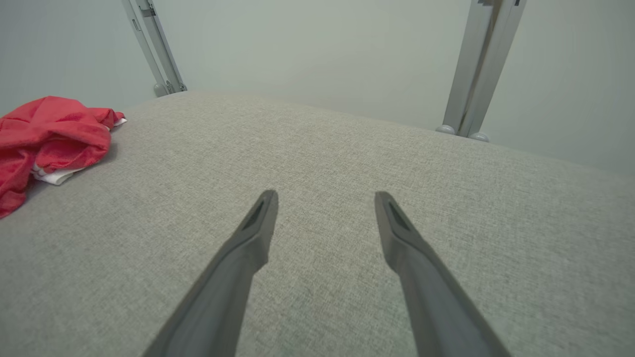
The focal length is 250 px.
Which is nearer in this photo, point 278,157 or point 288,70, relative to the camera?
point 278,157

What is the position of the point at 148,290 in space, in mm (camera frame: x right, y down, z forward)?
(-99, 66, 141)

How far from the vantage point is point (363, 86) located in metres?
0.585

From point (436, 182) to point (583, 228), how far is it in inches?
3.66

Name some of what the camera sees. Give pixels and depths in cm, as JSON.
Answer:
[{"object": "garment", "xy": [50, 133], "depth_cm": 22.9}]

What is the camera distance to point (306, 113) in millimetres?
329

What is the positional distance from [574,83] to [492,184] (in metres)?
0.380

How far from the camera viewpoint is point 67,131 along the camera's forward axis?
0.234 meters

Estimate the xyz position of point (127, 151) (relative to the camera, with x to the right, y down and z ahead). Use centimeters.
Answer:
(-21.5, -3.0, 27.4)

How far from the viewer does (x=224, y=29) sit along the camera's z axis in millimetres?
712

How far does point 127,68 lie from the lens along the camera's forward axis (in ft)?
2.738

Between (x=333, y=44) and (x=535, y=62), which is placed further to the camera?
(x=333, y=44)

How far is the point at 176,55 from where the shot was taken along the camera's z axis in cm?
90.3

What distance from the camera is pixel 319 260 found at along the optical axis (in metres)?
0.146

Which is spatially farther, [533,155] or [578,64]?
[578,64]

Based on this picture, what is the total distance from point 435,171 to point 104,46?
104.8 centimetres

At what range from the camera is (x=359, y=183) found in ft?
0.648

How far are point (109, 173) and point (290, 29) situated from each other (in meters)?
0.532
